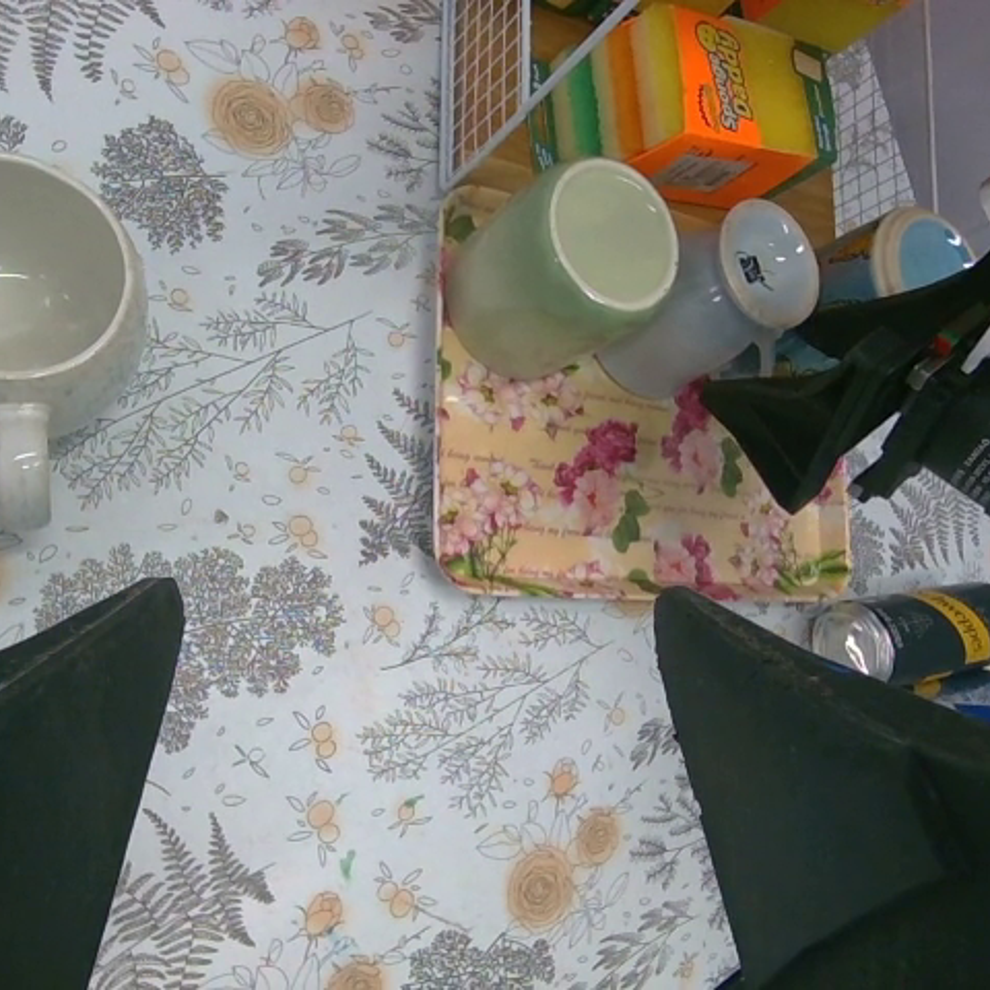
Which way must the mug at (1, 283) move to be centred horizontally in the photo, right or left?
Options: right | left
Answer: right
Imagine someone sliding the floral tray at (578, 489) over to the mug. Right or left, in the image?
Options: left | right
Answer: left
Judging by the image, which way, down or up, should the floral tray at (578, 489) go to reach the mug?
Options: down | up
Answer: up
